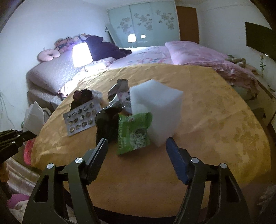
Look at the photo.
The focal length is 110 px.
Checking: how far is the dark red wrapper at pixel 82,96 from the white foam block at pixel 158,112 (millimetres)? Answer in JSON.
Answer:
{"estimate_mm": 193}
Looking at this photo, what's the depth of the black crumpled wrapper at pixel 107,120 (millimetres)? Answer in JSON.
Answer:
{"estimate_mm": 158}
How long would a straight line from the black crumpled wrapper at pixel 107,120 to the green snack bag at pixel 133,132 be (millimetres)? Answer in JSON.
Answer:
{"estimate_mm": 47}
Not the pixel distance, the real one: how far is the table at pixel 215,120 from the blister pack at pixel 80,117 (millimetres)? Answer in JSON.
Answer:
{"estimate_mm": 278}
